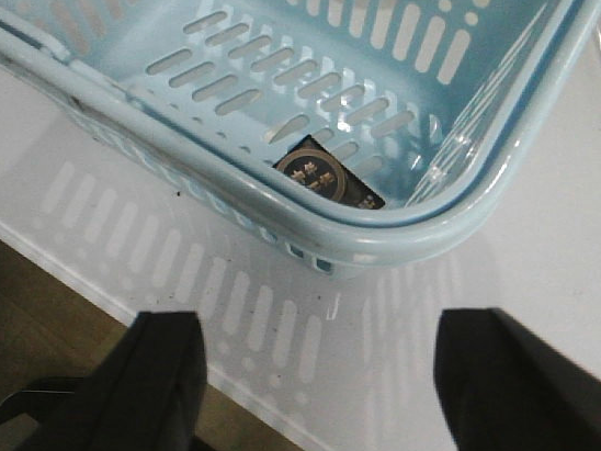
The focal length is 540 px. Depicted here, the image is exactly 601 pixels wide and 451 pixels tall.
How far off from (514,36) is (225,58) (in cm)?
22.0

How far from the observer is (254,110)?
0.41 metres

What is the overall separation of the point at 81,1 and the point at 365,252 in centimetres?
29.9

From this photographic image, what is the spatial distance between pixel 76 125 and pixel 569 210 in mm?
371

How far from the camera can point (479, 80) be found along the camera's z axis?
1.169ft

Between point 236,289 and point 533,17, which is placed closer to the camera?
point 533,17

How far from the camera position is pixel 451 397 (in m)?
0.10

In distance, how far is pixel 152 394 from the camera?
0.09 m

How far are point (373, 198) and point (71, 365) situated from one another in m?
0.89

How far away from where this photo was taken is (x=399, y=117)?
411mm

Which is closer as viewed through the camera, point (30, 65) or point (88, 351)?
point (30, 65)

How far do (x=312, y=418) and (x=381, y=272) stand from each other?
0.10 meters

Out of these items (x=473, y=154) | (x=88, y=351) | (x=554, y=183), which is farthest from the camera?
(x=88, y=351)

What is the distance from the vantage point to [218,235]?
1.255 ft

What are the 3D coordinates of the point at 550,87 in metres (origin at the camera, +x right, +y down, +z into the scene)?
(0.098, -0.054, 0.211)

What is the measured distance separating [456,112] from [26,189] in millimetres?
317

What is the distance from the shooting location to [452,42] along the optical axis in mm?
360

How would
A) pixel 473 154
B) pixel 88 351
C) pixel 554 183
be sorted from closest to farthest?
pixel 473 154
pixel 554 183
pixel 88 351

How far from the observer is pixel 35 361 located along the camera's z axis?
41.48 inches

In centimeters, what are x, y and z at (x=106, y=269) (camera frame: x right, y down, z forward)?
(-13.2, 3.0, 37.3)

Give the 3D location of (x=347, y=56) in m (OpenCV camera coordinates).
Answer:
(0.037, -0.134, 0.424)

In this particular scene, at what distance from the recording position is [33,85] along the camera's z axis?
226 millimetres

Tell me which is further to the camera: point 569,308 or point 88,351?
point 88,351
